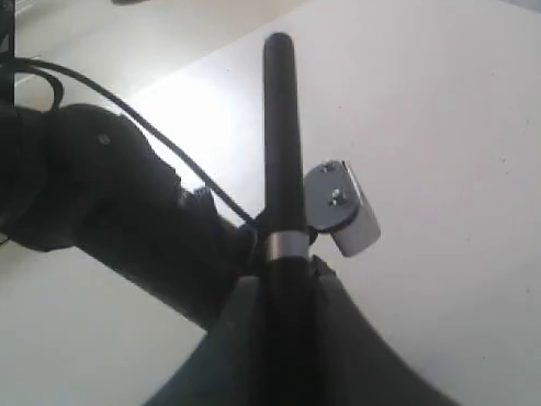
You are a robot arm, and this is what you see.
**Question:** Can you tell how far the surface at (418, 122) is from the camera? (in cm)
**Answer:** Roughly 55.4 cm from the viewpoint.

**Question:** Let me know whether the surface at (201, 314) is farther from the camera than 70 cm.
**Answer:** Nope

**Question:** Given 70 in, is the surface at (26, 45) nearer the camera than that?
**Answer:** Yep

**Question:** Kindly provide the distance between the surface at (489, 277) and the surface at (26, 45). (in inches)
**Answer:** About 50.4 in.

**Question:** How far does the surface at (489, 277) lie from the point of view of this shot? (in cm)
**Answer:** Around 39.2 cm.

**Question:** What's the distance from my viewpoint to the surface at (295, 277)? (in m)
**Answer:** About 0.109 m.

